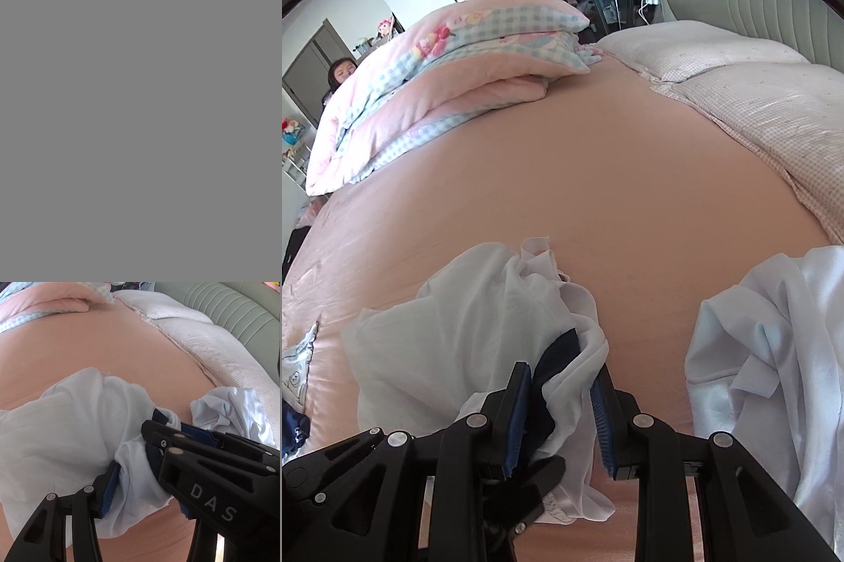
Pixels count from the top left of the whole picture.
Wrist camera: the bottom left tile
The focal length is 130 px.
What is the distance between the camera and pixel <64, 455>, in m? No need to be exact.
0.10 m or so.
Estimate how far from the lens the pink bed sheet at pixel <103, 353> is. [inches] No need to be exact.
Around 10 in.
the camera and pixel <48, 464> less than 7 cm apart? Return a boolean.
false
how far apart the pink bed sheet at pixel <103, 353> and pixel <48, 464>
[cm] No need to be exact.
Somewhere around 24 cm.
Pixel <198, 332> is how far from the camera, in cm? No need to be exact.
Roughly 37 cm.
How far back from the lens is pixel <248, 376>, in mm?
264 mm, roughly.
